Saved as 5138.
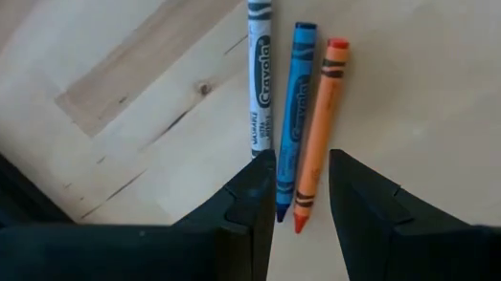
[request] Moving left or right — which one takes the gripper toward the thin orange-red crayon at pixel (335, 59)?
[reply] right
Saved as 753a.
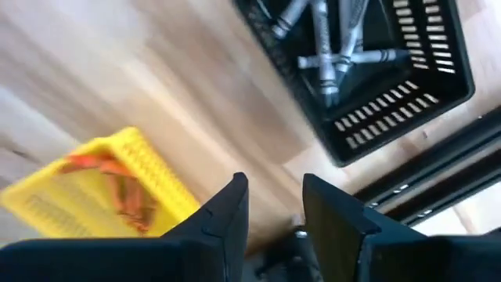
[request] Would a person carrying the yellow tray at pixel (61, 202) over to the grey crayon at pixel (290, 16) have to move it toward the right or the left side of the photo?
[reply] right
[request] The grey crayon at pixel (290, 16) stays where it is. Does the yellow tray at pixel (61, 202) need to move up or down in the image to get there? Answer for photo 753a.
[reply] up
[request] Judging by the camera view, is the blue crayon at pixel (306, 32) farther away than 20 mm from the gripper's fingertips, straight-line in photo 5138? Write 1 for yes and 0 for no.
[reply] 1
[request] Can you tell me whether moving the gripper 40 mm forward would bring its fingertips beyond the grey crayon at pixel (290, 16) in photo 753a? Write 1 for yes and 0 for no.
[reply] 0
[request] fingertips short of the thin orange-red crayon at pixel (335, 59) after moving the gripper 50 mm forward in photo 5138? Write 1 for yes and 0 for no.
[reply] 0
